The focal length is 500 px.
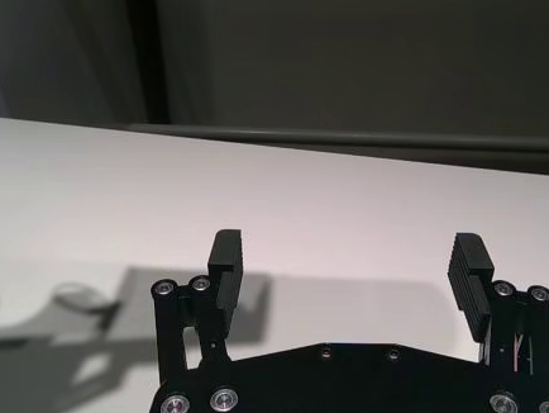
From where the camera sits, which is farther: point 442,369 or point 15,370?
point 15,370

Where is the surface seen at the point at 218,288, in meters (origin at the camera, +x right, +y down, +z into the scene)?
(-0.017, 0.024, 0.153)

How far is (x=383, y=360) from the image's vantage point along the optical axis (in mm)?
115

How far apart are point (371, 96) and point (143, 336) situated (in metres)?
0.72

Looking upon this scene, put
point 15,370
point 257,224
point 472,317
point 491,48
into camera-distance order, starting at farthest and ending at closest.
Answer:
point 491,48, point 257,224, point 15,370, point 472,317

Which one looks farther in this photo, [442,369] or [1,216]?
[1,216]

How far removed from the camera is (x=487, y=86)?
2.814 ft

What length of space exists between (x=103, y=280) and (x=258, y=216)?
11.9 cm

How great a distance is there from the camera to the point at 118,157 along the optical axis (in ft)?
1.56

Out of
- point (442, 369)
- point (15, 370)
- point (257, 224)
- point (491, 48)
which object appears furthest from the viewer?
point (491, 48)

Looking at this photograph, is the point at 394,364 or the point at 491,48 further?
the point at 491,48

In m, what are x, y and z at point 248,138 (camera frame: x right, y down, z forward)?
(-0.040, -0.107, 0.789)

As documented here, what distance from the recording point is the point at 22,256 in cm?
35.8

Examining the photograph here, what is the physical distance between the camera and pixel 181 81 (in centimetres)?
97.9

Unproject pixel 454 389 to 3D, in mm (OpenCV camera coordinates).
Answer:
(40, 40, 108)

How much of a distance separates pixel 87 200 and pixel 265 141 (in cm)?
41.4

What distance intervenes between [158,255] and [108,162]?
6.08 inches

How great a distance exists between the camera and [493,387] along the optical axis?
108 millimetres

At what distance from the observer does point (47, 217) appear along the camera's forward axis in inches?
15.63

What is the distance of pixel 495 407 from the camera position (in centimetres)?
10.5

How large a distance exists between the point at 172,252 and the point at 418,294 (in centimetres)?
16.8

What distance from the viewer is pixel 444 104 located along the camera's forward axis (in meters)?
0.89

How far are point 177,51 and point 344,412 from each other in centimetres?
92.8
